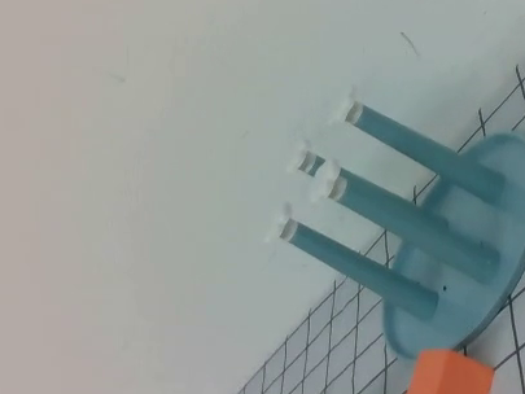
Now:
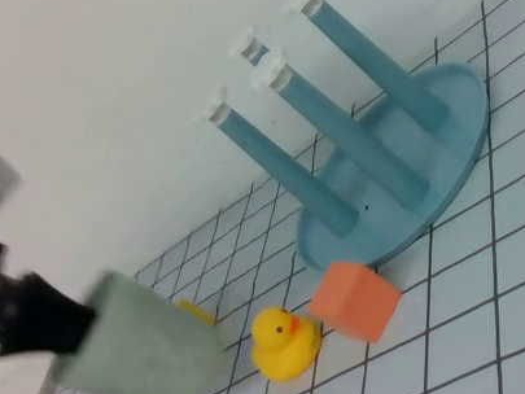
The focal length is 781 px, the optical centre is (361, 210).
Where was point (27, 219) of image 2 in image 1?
[136, 355]
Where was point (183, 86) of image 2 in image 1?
[253, 204]
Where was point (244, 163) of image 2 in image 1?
[323, 264]
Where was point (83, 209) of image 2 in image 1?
[184, 335]
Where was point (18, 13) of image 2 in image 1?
[96, 171]
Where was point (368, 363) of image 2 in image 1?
out of view
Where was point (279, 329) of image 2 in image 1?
out of view
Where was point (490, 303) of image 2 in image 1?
out of view
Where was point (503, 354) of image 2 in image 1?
out of view
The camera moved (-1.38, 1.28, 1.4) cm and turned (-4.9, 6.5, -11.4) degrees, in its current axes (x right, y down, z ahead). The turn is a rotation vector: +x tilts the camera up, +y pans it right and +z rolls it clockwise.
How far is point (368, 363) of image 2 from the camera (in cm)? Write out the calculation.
Same point in image 1: out of view, so can't triangulate
Estimated depth ≈ 41.6 cm
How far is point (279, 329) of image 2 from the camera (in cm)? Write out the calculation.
Same point in image 1: out of view, so can't triangulate
Estimated depth ≈ 44.5 cm
